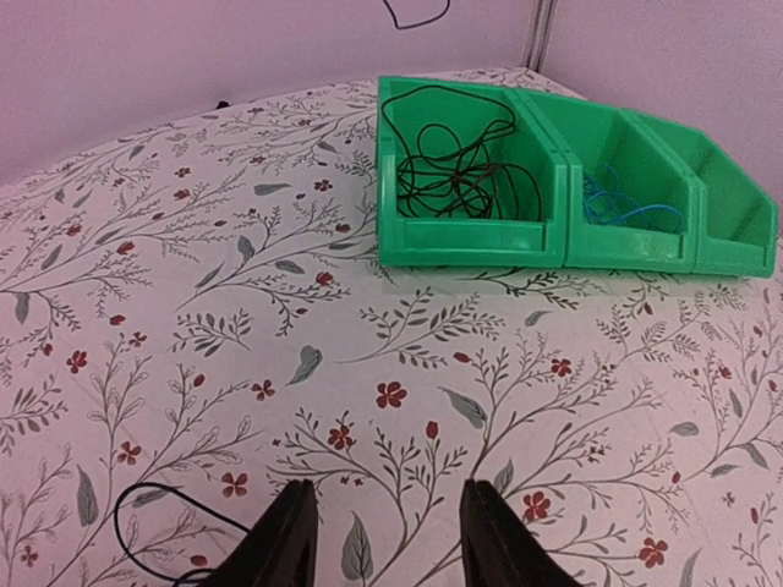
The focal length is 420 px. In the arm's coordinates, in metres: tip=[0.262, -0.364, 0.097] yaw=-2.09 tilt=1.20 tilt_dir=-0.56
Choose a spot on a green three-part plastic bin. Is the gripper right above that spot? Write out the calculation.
Green three-part plastic bin: at (667, 164)
Going straight down, the gripper lands at: (371, 547)
Gap right in the picture ≈ 0.228 m
Gap up in the picture ≈ 0.235 m
Picture right, in the arm's axes = (cos(yaw), sin(yaw)) = (cos(-2.09), sin(-2.09)) = (-0.496, -0.868)
Picture up, in the arm's axes = (-sin(yaw), cos(yaw)) = (0.868, -0.496)
Move = gap right · picture right + gap up · picture up = 0.228 · (-0.496, -0.868) + 0.235 · (0.868, -0.496) = (0.091, -0.314) m
Target = tip + move = (0.262, -0.364) + (0.091, -0.314) = (0.353, -0.678) m
Length of the move = √(0.091² + (-0.314)²) = 0.327 m
Lined up (within 0.02 m)? 0.327 ≥ 0.02, so no
